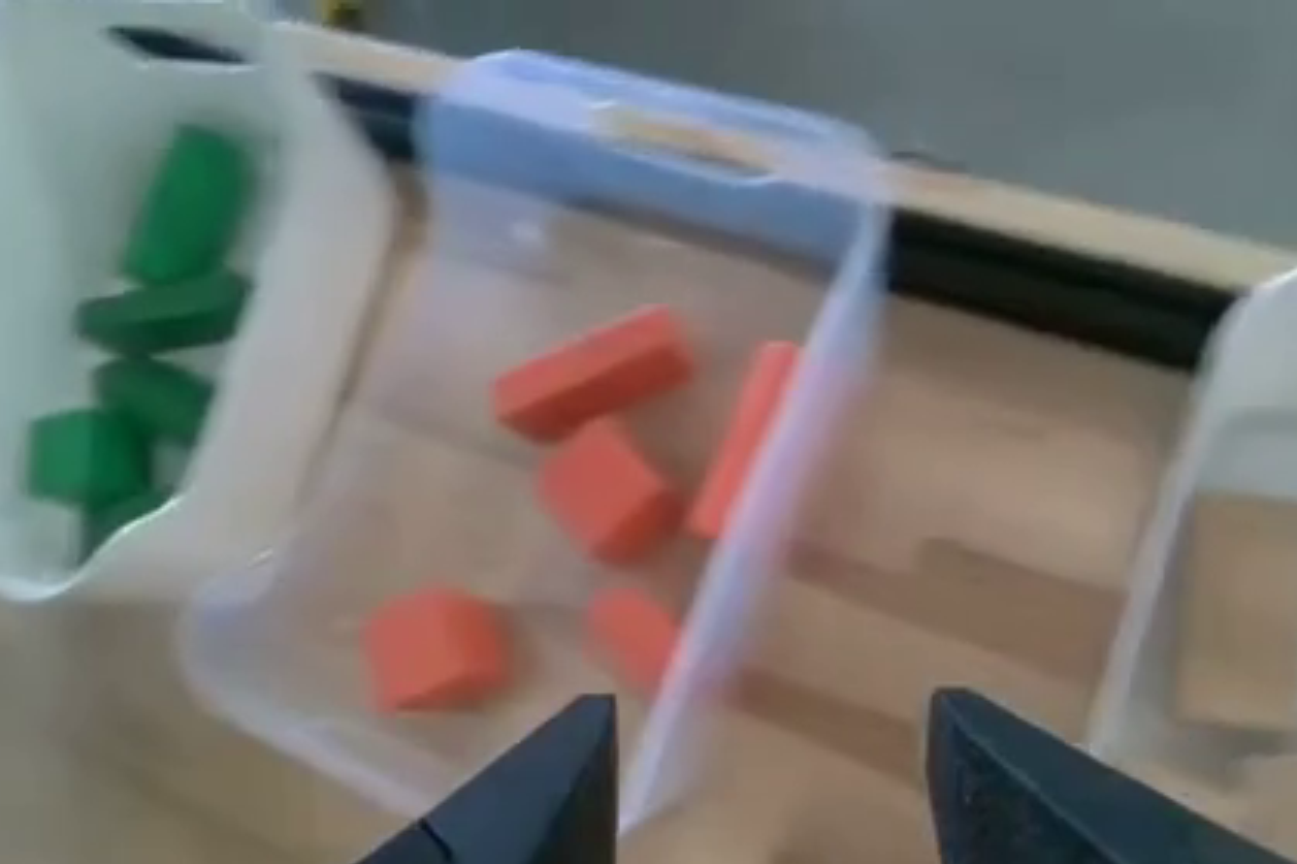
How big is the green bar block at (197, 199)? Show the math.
Actual size: about 6.5 cm
Edges: (162, 284), (225, 136)
Apparent size = sqrt((225 - 162)^2 + (284 - 136)^2) = 161 px
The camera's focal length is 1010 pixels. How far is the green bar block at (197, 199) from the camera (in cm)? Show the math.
Depth = focal length * actual size / apparent size = 1010 * 6.5 / 161 = 40.8 cm
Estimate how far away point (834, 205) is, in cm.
29.3
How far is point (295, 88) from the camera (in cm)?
33.1
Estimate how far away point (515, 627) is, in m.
0.34
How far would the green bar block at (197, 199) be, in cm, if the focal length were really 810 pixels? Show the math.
Depth = focal length * actual size / apparent size = 810 * 6.5 / 161 = 32.7 cm
